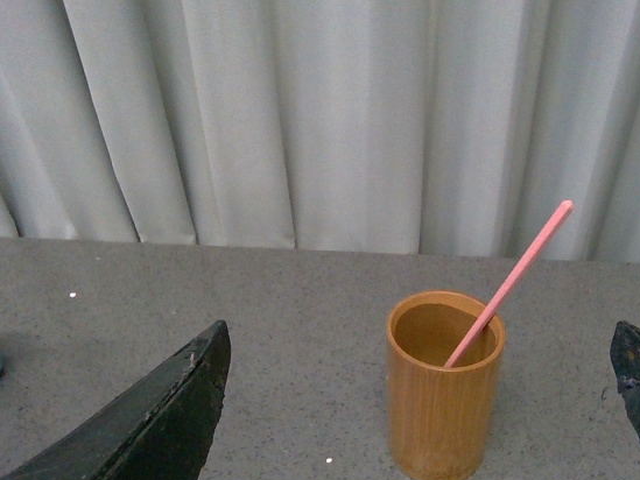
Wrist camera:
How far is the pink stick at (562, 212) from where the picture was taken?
29.4 centimeters
